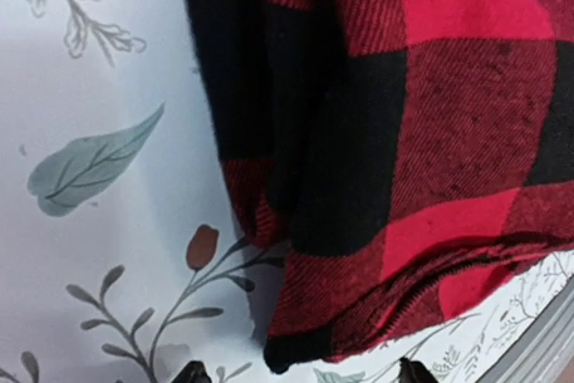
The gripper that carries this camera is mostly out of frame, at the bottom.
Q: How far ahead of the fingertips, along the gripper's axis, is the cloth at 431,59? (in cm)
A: 1.1
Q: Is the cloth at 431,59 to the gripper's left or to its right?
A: right
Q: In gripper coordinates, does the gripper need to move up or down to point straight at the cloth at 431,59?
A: up
